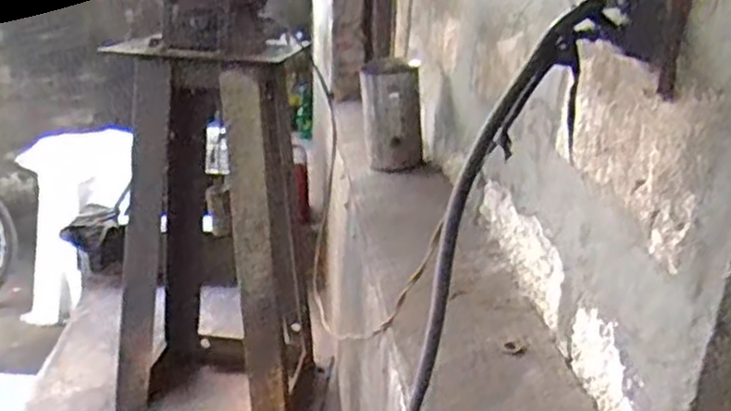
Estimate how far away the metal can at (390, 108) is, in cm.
148.2
